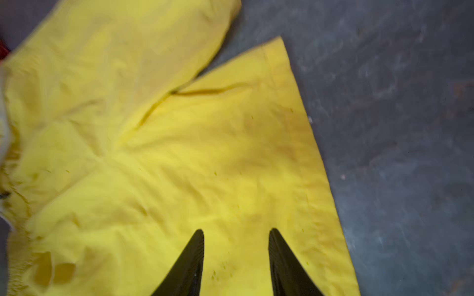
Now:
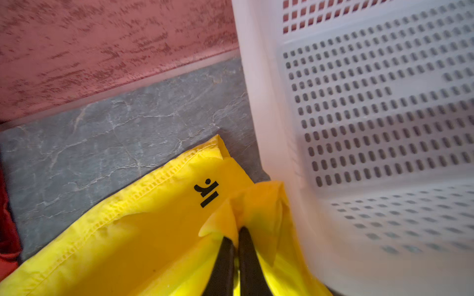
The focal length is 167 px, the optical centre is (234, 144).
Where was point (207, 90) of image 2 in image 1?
out of view
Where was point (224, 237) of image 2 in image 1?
on the gripper
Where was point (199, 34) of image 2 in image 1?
out of view
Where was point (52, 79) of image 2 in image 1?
out of view
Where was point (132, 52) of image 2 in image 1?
out of view
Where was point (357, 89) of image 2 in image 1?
out of view
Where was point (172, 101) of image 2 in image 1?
out of view
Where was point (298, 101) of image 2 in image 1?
out of view
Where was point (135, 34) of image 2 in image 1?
out of view
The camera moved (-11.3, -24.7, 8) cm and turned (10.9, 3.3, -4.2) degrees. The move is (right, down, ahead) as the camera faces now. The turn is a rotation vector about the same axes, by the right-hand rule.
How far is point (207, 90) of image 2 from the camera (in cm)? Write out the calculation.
Same point in image 1: out of view, so can't triangulate
Depth by eye ~ 24.8 cm
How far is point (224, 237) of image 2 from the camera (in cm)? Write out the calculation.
Same point in image 1: it moves with the camera, so can't triangulate
Depth by eye ~ 8.7 cm
